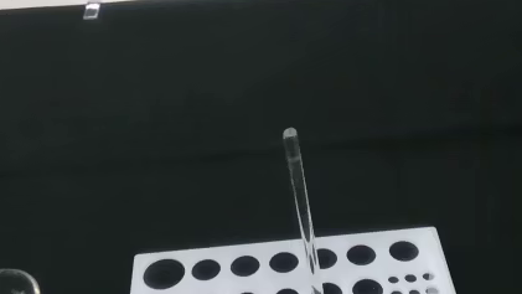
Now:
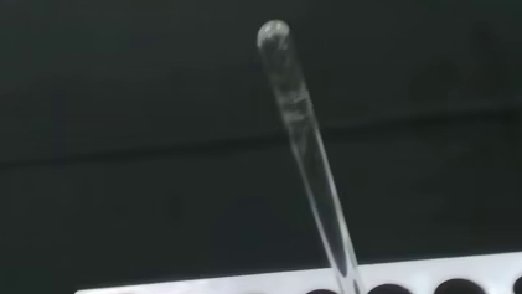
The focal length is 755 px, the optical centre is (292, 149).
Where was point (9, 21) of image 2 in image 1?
[7, 54]
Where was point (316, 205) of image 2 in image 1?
[299, 206]
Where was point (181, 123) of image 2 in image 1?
[162, 142]
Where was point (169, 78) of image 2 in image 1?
[148, 107]
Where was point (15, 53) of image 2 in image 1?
[19, 82]
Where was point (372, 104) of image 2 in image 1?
[299, 132]
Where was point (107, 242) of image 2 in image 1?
[121, 227]
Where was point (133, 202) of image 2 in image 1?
[135, 200]
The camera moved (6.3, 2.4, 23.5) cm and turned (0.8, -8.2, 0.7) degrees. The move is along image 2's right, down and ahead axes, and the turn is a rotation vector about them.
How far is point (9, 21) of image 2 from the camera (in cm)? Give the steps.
In image 1: (7, 54)
Lens distortion: small
Without the rotation = (7, 54) rotated by (-0.8, 8.2, -0.7) degrees = (124, 71)
Parallax in x = 124 - 9 = 115 px
Pixels from centre = 124 - 292 = -168 px
Depth = (focal length · move right - pixels from centre · move ahead) / parallax = (755 · 6.3 - (-168) · 23.5) / 115 = (4756.5 - (-3948)) / 115 = 8704.5 / 115 = 75.7 cm
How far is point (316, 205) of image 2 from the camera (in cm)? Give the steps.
In image 1: (299, 206)
Lens distortion: small
Without the rotation = (299, 206) rotated by (-0.8, 8.2, -0.7) degrees = (409, 217)
Parallax in x = 409 - 316 = 93 px
Pixels from centre = 409 - 292 = 117 px
Depth = (focal length · move right - pixels from centre · move ahead) / parallax = (755 · 6.3 - 117 · 23.5) / 93 = (4756.5 - 2749.5) / 93 = 2007 / 93 = 21.6 cm
